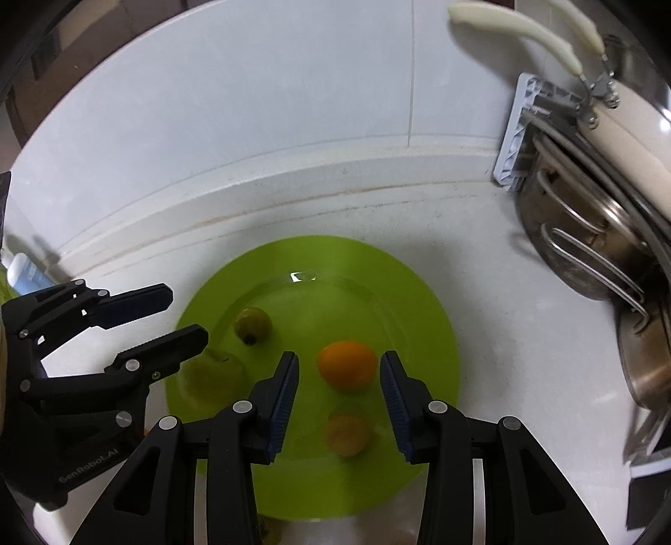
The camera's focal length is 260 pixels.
Prompt: what is distance of the green plate @ (325, 290) to the camera
Response: ~21.0 centimetres

Prompt: Does the green fruit @ (252, 326) measure less than 4 centimetres from side to side? (Y/N)
Response: Y

